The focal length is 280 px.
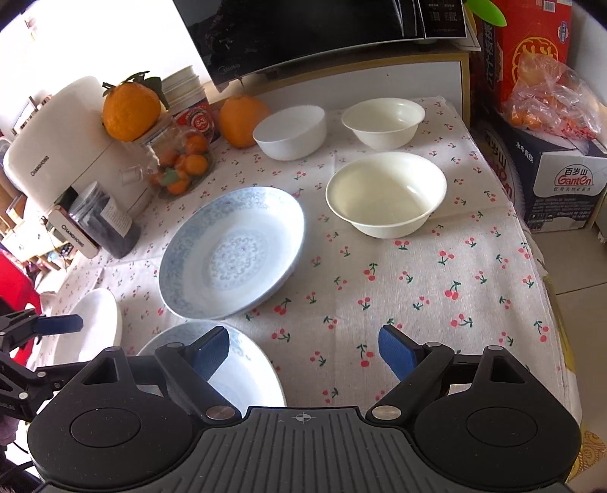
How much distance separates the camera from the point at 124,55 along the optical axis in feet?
1.360

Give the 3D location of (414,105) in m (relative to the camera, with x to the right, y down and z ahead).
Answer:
(0.155, -0.219, 0.333)

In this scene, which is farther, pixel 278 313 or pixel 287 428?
pixel 278 313

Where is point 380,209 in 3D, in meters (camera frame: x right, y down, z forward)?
(0.081, -0.055, 0.290)

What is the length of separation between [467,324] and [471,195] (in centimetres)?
14.9

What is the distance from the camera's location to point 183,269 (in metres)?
0.314

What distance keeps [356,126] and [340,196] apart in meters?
0.157

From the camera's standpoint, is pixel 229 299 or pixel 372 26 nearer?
pixel 229 299

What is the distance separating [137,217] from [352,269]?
41.6cm

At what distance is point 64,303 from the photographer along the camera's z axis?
0.399 metres

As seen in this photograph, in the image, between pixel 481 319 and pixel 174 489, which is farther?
pixel 481 319

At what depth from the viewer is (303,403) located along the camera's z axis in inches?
7.75

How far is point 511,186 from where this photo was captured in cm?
52.5

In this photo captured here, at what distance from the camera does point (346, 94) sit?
45.9cm

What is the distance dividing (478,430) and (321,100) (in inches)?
21.64

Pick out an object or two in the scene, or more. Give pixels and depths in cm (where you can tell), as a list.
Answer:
- bag (546, 99)
- white bowl (290, 131)
- plain white plate (95, 322): 32.4 cm

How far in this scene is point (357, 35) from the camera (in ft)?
1.095

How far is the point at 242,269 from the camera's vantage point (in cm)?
28.9
